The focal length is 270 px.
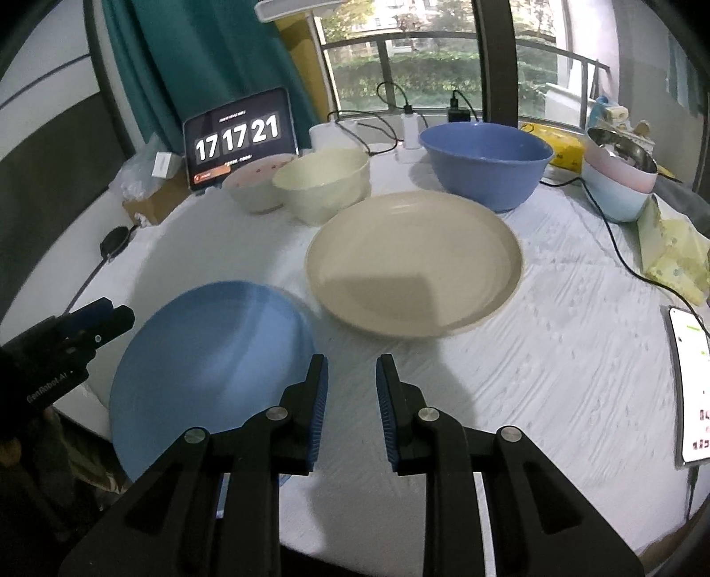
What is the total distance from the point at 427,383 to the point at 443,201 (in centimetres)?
19.7

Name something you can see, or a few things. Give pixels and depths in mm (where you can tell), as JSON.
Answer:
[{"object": "pink-lined bowl", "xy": [255, 184]}, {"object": "tablet", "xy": [240, 138], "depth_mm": 451}, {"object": "blue plate", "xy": [209, 364], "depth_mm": 199}, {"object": "cream bowl", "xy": [322, 184]}, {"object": "table", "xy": [555, 355], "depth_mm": 156}, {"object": "phone", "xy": [692, 391]}]

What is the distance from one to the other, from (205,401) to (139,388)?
7.0cm

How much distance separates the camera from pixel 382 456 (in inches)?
5.59

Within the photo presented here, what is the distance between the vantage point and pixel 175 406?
0.571 ft

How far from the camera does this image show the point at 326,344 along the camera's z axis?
0.677 feet

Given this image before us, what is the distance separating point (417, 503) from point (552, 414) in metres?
0.104

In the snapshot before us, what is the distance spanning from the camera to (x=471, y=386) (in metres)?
0.160

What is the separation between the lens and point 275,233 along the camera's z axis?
0.329 meters

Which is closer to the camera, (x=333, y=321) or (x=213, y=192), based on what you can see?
(x=333, y=321)

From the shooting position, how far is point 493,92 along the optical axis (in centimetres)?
39.4

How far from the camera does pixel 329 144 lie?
44.0 cm

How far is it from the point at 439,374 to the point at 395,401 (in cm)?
10.9

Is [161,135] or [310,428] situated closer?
[310,428]

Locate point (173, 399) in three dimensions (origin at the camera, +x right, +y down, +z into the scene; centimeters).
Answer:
(-14.6, 9.0, 17.8)

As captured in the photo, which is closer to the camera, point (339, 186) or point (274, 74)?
point (339, 186)

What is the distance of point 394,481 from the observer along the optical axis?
0.426ft

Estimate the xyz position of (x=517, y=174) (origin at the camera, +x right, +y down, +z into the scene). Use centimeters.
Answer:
(16.0, -11.0, 20.9)
